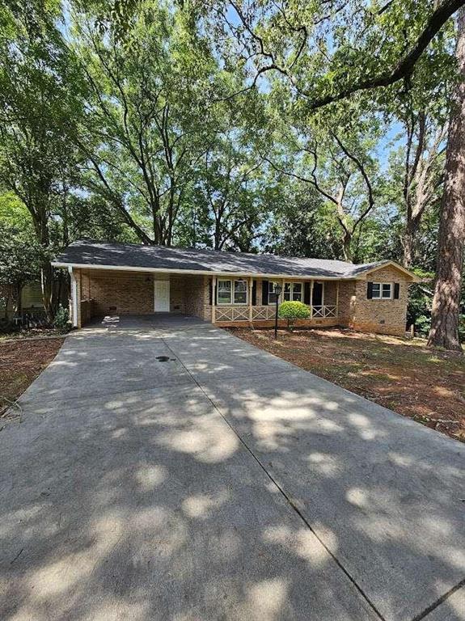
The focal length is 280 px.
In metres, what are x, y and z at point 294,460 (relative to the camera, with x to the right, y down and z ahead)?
(0.61, 1.48, 2.73)

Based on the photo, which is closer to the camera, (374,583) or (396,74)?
(374,583)

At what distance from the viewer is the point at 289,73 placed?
25.6ft

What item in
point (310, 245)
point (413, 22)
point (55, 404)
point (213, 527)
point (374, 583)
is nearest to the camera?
point (374, 583)

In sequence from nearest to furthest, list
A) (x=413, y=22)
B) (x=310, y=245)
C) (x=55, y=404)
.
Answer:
(x=55, y=404)
(x=413, y=22)
(x=310, y=245)

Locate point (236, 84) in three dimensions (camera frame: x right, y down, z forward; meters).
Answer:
(0.17, -9.58, 11.74)

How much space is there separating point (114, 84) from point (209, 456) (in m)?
18.9

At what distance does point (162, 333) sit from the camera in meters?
9.34

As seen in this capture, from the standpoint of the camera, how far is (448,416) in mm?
3814

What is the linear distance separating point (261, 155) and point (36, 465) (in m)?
19.1

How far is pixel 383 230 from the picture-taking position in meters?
22.5

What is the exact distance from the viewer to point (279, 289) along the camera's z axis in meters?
9.21

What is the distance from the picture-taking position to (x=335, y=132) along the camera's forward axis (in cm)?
1069

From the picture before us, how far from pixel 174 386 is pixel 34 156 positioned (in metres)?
12.9

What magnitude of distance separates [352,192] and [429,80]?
15289 millimetres

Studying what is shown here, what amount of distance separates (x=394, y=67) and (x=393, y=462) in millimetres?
8210

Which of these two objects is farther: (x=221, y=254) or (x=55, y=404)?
(x=221, y=254)

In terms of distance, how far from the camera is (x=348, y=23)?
7.34 m

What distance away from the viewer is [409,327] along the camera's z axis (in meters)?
17.8

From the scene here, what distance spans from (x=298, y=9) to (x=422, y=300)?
1640 cm

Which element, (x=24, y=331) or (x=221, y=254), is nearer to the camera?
(x=24, y=331)

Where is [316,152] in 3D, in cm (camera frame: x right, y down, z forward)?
(521, -980, 1717)

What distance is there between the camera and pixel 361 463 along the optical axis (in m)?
2.70
